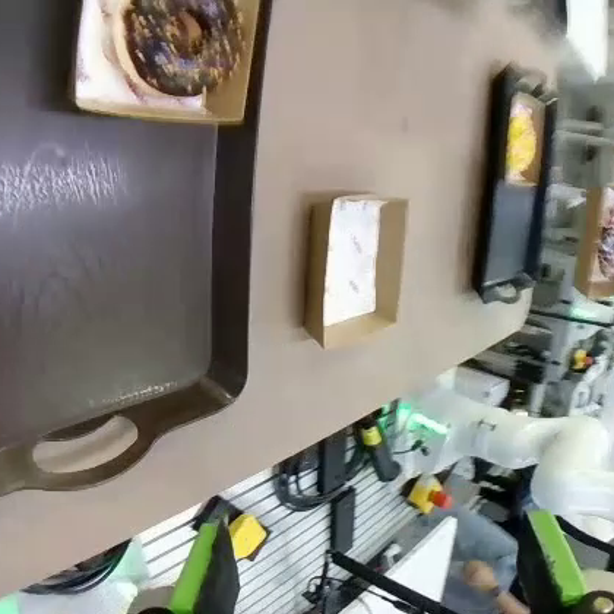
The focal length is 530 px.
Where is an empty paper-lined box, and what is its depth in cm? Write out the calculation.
Position in the image: (355, 266)
Edge pixels: (348, 343), (359, 194)
Apparent size = sqrt((359 - 348)^2 + (343 - 194)^2) = 149 px
Actual size: about 15.2 cm
Distance from the camera = focal length * actual size / apparent size = 530 * 15.2 / 149 = 54.1 cm
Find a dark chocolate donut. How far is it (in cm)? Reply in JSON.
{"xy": [179, 37], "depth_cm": 26.6}
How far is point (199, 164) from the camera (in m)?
0.353
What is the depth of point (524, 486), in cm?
302.6
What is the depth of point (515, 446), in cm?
102.2
